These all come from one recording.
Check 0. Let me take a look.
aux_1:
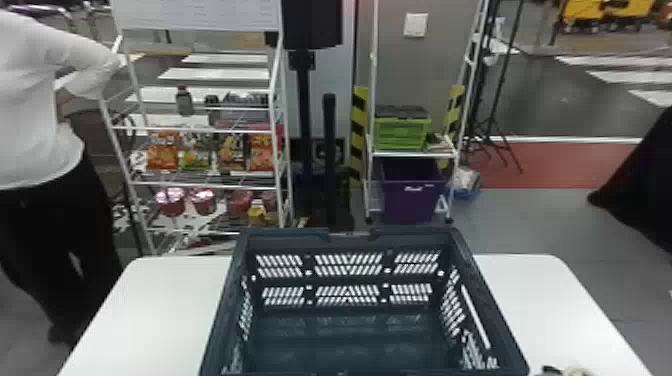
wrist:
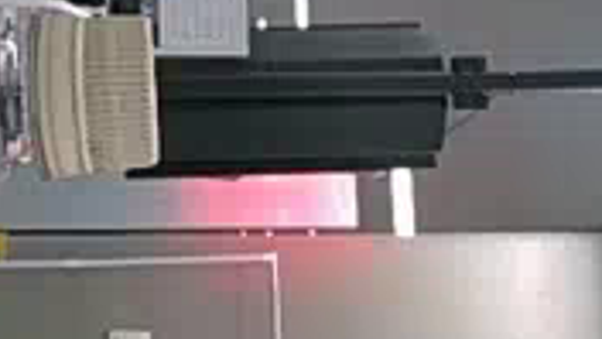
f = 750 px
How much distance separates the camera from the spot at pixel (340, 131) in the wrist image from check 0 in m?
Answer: About 1.7 m.
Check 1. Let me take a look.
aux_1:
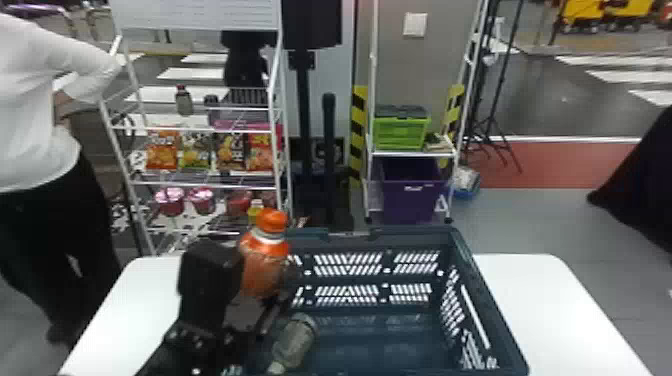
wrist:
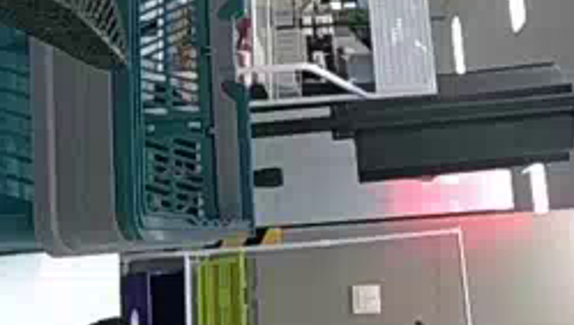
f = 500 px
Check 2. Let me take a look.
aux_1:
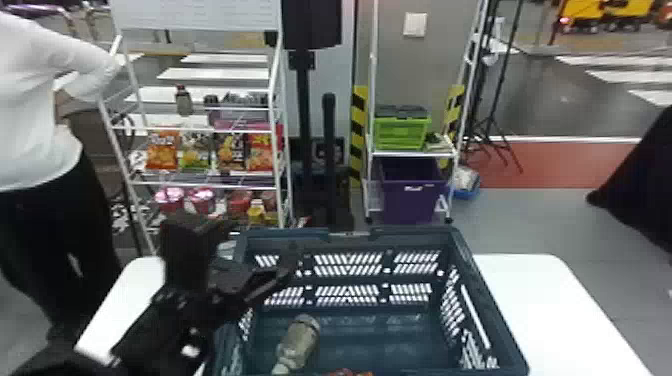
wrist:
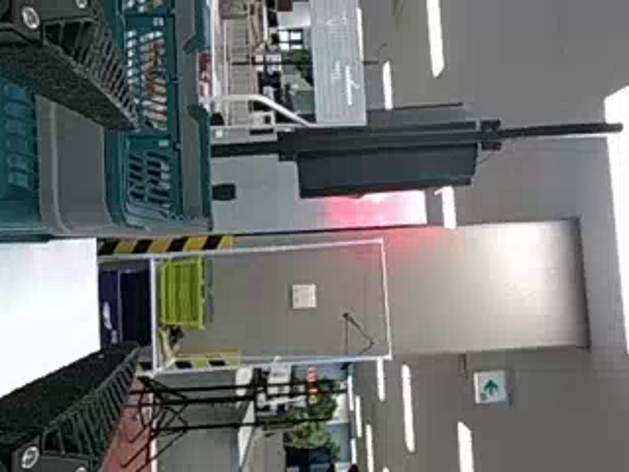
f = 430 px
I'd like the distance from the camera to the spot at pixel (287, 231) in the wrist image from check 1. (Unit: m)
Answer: 2.4 m, roughly.
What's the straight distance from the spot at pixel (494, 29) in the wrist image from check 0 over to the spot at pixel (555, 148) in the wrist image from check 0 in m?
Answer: Around 0.7 m.
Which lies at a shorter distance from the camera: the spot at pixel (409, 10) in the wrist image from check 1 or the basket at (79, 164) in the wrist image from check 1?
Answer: It looks like the basket at (79, 164) in the wrist image from check 1 is nearer.
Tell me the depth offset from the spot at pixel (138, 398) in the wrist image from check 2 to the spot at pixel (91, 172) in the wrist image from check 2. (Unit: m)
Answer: Something like -2.5 m.
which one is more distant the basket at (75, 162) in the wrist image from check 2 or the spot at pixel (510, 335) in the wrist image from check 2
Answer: The spot at pixel (510, 335) in the wrist image from check 2.
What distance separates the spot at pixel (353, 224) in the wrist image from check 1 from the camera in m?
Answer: Roughly 2.3 m.
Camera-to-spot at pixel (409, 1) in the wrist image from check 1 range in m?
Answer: 1.7 m, roughly.
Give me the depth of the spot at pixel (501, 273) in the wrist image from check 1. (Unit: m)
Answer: 2.1 m.
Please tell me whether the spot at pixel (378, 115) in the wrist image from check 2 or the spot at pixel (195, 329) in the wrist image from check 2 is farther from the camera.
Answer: The spot at pixel (195, 329) in the wrist image from check 2, it's more distant.
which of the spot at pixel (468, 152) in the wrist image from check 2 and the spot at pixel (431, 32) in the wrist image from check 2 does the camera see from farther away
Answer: It would be the spot at pixel (431, 32) in the wrist image from check 2.
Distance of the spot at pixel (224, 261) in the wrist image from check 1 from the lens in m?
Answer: Estimated at 2.0 m.
